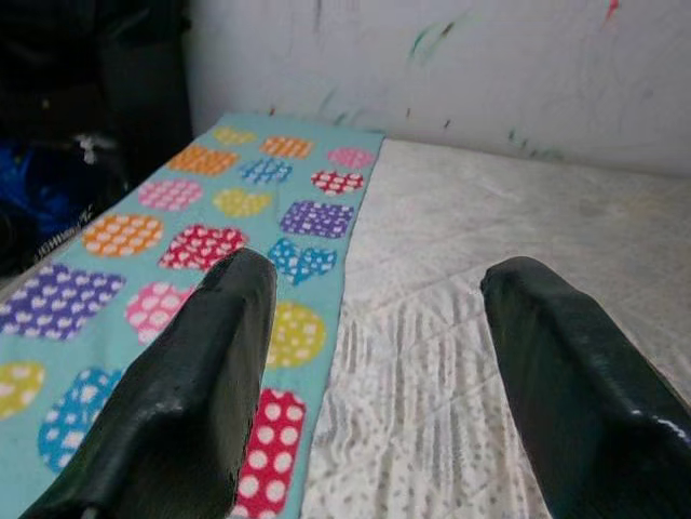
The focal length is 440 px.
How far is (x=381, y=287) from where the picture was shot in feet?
2.406

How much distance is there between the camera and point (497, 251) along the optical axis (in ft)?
2.800

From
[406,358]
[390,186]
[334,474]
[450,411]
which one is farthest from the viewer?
[390,186]

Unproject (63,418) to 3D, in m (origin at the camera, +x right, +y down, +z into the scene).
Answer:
(-0.320, 0.186, 0.484)

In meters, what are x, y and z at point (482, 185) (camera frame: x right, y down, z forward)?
(0.344, -0.173, 1.107)

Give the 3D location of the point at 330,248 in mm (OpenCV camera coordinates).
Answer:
(-31, -10, 813)

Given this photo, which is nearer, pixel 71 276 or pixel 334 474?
pixel 334 474

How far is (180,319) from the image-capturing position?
69 mm

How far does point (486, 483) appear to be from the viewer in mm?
466

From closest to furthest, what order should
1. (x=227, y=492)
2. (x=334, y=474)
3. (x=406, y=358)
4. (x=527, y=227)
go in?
(x=227, y=492)
(x=334, y=474)
(x=406, y=358)
(x=527, y=227)

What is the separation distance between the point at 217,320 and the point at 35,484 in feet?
1.664

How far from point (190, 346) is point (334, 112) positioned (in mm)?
1365

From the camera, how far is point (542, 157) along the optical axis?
4.306ft

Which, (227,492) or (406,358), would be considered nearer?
(227,492)

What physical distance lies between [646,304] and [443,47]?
0.847m

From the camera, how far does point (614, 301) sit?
0.750 m

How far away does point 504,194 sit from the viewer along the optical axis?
1076 millimetres

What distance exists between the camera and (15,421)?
1.571 feet

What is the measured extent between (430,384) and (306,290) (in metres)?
0.248

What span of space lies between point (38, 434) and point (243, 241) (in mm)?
424

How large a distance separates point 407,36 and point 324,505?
3.856ft

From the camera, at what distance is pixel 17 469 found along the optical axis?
1.430 feet

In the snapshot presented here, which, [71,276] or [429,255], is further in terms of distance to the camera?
[429,255]
